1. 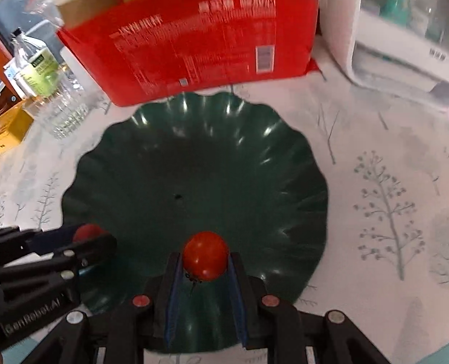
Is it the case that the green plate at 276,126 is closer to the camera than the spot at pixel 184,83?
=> yes
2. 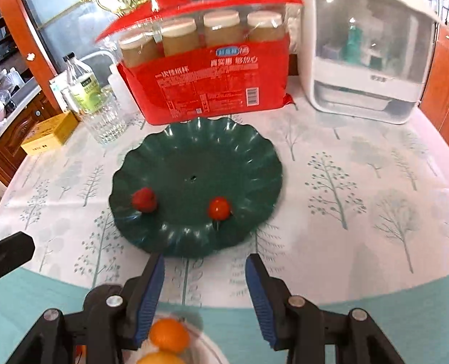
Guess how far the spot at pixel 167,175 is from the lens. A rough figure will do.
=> Looks like 0.32 m.
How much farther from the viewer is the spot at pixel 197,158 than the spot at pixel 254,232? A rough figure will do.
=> 0.08 m, approximately.
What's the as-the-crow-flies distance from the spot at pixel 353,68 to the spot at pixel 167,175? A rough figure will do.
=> Close to 0.35 m.
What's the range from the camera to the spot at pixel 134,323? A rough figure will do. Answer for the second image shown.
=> Roughly 0.06 m from the viewpoint.
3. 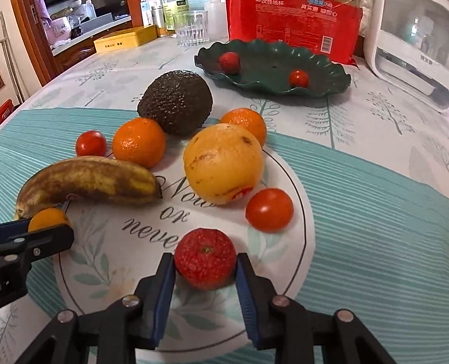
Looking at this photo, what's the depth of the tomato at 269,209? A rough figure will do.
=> Depth: 0.13 m.
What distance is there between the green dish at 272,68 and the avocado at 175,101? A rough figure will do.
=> They're about 0.21 m apart.
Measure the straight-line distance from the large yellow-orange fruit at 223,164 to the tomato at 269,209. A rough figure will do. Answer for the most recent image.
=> Best guess: 0.04 m.
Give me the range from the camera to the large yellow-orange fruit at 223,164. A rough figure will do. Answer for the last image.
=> It's roughly 0.12 m from the lens.
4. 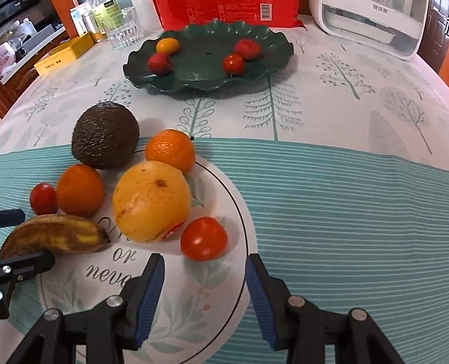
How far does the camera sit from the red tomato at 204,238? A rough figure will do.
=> The camera is 0.13 m from the red tomato at 204,238.
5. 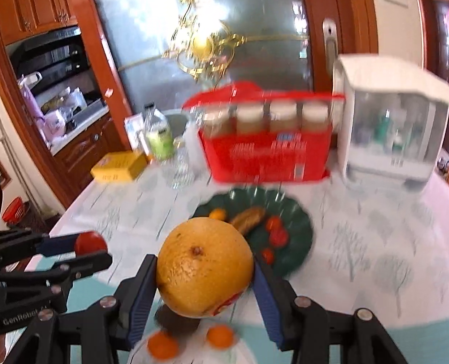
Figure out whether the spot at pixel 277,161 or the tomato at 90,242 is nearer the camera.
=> That's the tomato at 90,242.
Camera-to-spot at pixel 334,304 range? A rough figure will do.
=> Roughly 0.28 m from the viewpoint.
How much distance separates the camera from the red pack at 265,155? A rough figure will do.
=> Roughly 0.47 m.
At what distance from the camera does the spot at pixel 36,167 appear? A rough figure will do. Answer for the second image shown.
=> I'd estimate 0.42 m.
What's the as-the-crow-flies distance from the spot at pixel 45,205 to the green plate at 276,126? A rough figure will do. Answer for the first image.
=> I'd say 0.29 m.
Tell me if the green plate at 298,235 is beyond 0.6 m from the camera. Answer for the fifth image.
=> no
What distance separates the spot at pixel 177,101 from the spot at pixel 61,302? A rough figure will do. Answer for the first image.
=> Just about 0.21 m.
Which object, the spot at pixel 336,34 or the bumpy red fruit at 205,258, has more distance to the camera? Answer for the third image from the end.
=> The spot at pixel 336,34 is deeper.
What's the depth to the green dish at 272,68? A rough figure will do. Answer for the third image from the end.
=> About 0.31 m.
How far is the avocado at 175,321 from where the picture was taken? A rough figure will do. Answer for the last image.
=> That's 0.25 m.
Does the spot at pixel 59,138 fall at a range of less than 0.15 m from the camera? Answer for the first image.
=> no
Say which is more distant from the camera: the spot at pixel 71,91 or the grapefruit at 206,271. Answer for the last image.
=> That's the spot at pixel 71,91.
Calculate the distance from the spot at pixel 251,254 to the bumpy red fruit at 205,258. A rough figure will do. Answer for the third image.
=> Somewhere around 0.04 m.
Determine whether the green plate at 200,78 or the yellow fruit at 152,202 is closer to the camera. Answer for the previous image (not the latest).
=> The yellow fruit is nearer the lens.
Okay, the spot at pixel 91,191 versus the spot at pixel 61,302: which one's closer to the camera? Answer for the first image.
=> The spot at pixel 61,302 is the nearer one.
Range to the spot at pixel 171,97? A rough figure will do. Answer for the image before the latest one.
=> Approximately 0.25 m.
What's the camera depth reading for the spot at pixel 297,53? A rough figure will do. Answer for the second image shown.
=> Looks like 0.40 m.
